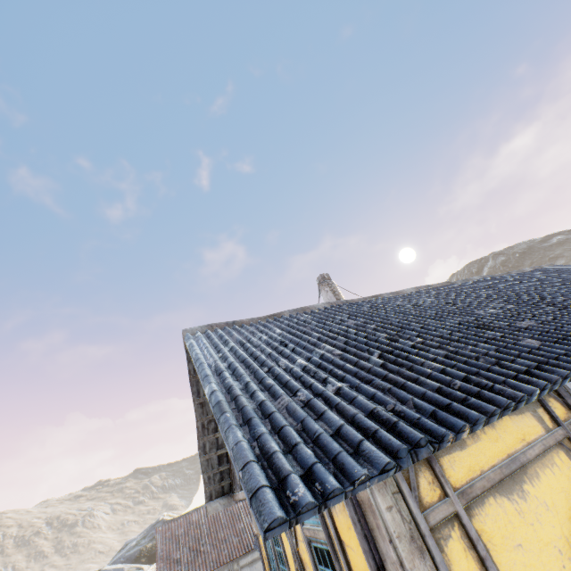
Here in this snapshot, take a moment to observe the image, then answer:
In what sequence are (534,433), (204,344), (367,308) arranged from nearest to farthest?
(534,433) → (204,344) → (367,308)

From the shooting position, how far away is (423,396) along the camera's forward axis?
2572 mm

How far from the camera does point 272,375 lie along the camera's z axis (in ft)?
11.0

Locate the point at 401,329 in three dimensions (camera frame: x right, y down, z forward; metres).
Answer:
(1.83, 0.70, 4.50)

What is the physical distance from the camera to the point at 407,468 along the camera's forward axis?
2.44 m

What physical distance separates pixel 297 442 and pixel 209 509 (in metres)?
6.38

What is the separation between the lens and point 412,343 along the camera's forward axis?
3.87m

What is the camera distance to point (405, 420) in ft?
7.48

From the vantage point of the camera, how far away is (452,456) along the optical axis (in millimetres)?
2605

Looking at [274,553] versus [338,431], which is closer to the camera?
[338,431]

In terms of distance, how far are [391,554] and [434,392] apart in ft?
4.23

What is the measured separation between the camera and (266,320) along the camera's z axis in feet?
20.5

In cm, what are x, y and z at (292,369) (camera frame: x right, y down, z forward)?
(8, 100, 339)

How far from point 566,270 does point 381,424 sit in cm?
1125

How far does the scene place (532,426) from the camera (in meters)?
3.02

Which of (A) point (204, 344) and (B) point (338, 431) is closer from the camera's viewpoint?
(B) point (338, 431)

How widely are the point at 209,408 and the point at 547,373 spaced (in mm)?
5728

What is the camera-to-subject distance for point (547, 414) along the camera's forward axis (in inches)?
125

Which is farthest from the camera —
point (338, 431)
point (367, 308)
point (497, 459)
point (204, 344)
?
point (367, 308)

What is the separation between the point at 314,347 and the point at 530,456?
2.56 meters

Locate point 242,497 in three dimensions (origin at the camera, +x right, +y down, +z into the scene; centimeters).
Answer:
(-85, 415, 560)

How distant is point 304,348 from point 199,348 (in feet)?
5.90

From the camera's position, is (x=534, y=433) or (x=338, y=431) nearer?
(x=338, y=431)
